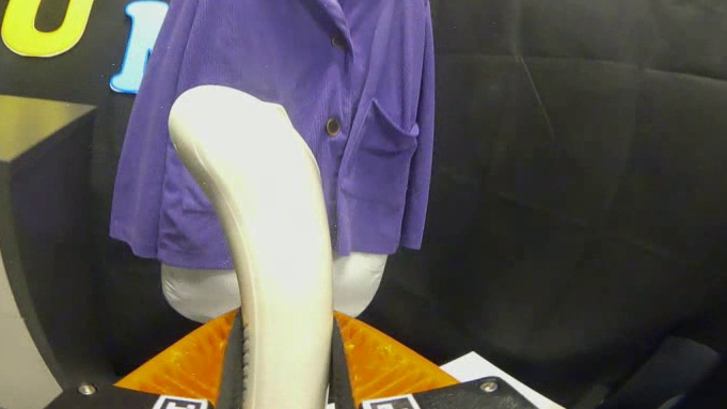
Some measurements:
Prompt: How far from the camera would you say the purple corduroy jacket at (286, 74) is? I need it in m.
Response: ~0.373 m

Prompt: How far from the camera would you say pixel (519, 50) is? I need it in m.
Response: ~0.717 m

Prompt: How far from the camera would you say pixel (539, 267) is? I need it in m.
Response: ~0.698 m

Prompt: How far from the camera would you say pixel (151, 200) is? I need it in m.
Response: ~0.335 m

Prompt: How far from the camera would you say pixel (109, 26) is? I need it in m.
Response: ~0.591 m

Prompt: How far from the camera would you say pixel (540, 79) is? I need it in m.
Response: ~0.680 m

